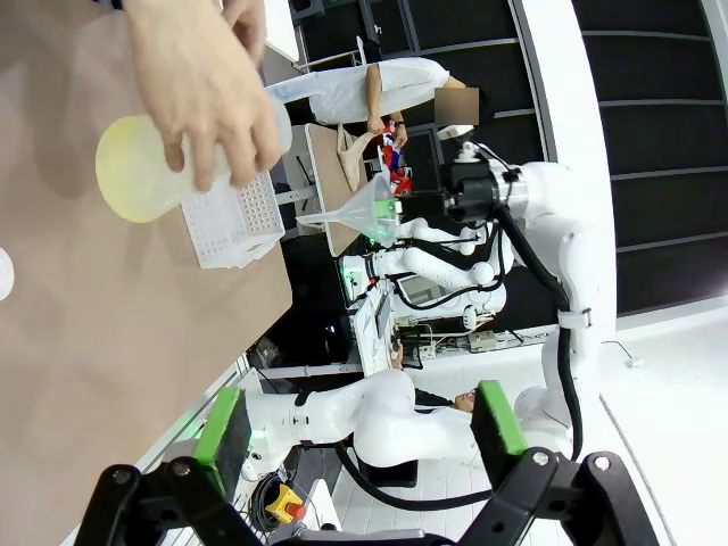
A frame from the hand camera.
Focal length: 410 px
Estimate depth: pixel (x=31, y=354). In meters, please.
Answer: Looks like 0.30 m.
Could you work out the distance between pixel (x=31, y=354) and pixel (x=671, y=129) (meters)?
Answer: Close to 5.73 m.
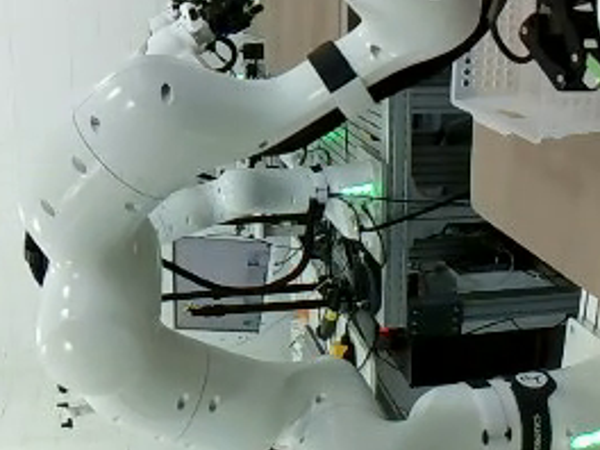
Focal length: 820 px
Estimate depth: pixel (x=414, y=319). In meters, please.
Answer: Looks like 2.02 m.
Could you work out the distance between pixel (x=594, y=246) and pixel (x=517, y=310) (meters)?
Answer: Close to 1.53 m.
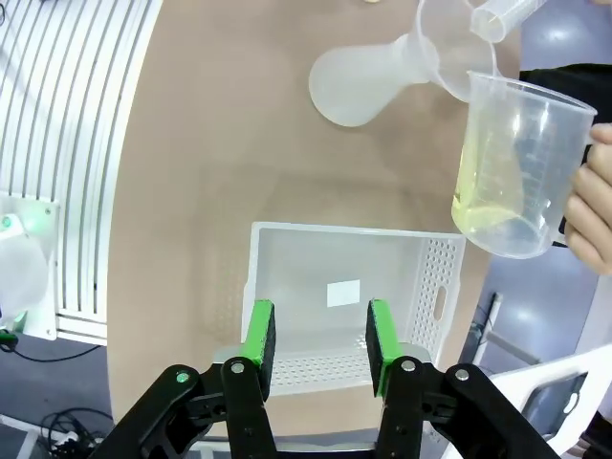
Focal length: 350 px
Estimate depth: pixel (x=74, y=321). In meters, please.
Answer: Looks like 0.48 m.
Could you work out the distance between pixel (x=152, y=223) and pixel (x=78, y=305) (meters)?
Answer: Close to 0.26 m.
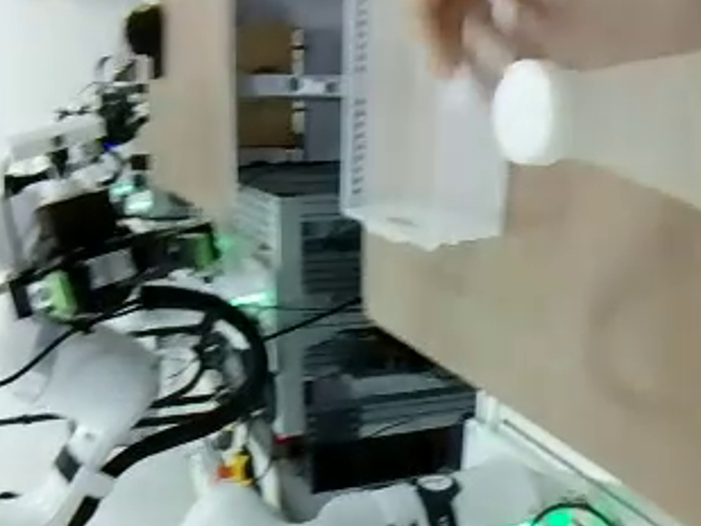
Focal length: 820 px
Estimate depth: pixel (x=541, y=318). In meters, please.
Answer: Looks like 0.68 m.
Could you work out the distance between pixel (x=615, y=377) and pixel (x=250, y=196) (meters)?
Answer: Close to 1.55 m.
